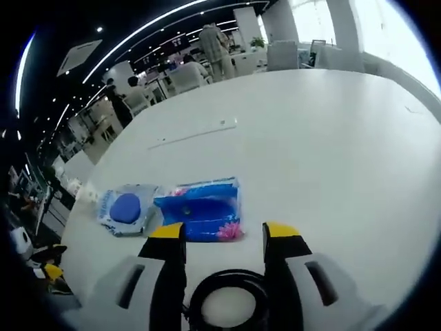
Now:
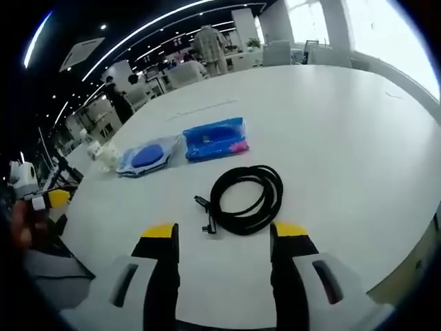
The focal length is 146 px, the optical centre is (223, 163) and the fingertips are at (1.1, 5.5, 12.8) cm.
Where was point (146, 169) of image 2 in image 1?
[123, 230]
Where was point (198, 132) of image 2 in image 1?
[175, 203]
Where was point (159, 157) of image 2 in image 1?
[136, 216]
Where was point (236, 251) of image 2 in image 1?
out of view
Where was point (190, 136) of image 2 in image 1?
[165, 206]
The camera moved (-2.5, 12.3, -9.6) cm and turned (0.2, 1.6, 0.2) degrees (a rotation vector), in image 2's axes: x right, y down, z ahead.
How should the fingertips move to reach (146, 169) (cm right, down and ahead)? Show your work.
Match in image 1: (123, 230)
Lens distortion: too large to triangulate
Depth ≈ 31.0 cm
Right of the camera ≈ -18.1 cm
Down from the camera ≈ 1.4 cm
From the fingertips = (right, down, depth) - fingertips = (-18.1, 1.4, 31.0) - (1.1, 5.5, 12.8) = (-19.2, -4.1, 18.2) cm
Between the fingers? no
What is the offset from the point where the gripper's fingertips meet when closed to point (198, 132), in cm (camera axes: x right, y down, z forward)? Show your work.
Match in image 1: (175, 203)
Lens distortion: small
Without the rotation = (175, 203) rotated by (-0.2, -1.6, -0.2) degrees = (171, 204)
Parallax in y = 204 - 132 = 72 px
Pixels from centre = 204 - 163 = 41 px
Depth = (focal length × move down - pixels from centre × move ahead) / parallax = (146 × 12.3 - 41 × (-9.6)) / 72 = (1795.8 - (-393.6)) / 72 = 2189.4 / 72 = 30.4 cm
Right of the camera ≈ -5.3 cm
Down from the camera ≈ -6.6 cm
From the fingertips = (right, down, depth) - fingertips = (-5.3, -6.6, 30.4) - (1.1, 5.5, 12.8) = (-6.4, -12.1, 17.6) cm
Between the fingers? no
